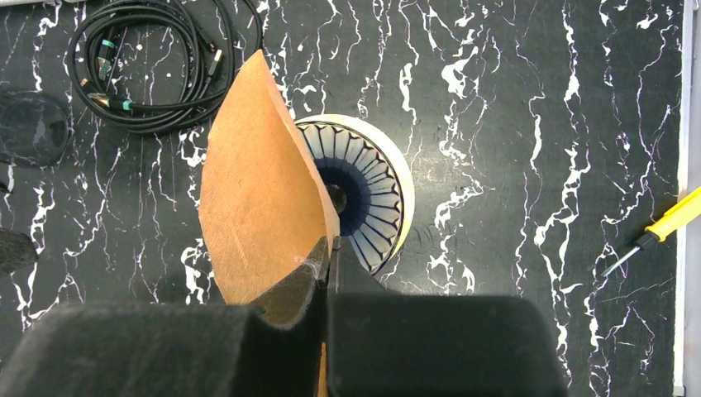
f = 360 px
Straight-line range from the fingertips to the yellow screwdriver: 0.407 meters.
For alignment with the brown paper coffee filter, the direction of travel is left.
